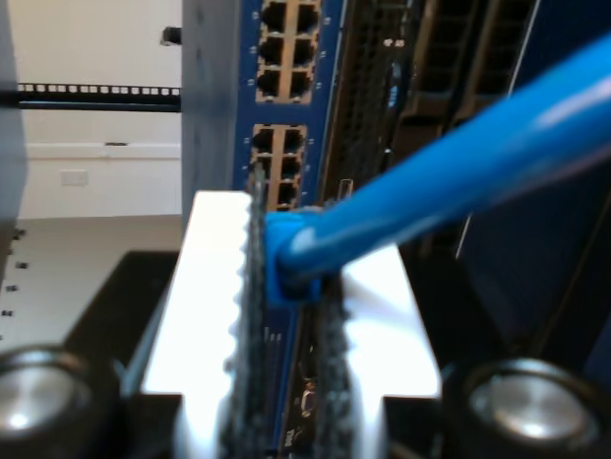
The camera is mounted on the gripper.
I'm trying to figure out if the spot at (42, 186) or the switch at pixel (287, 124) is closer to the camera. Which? switch at pixel (287, 124)
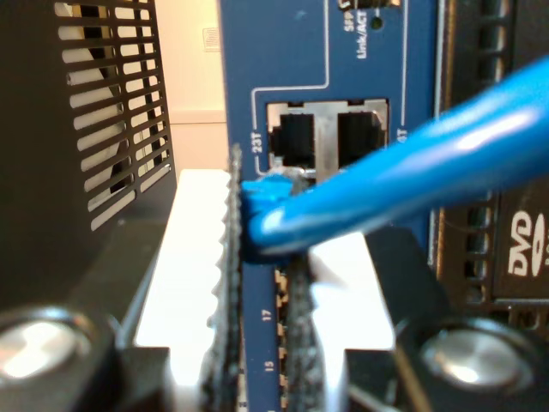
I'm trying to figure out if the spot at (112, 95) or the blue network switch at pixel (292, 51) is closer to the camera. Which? blue network switch at pixel (292, 51)
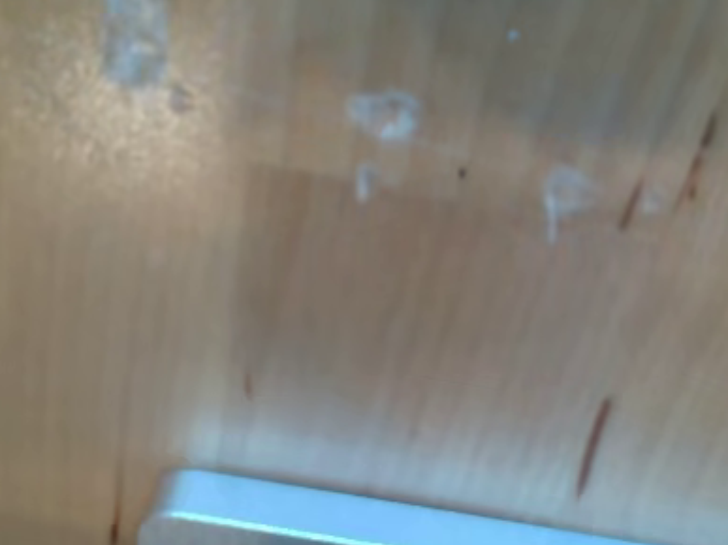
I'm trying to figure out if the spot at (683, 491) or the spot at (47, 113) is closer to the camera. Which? spot at (47, 113)
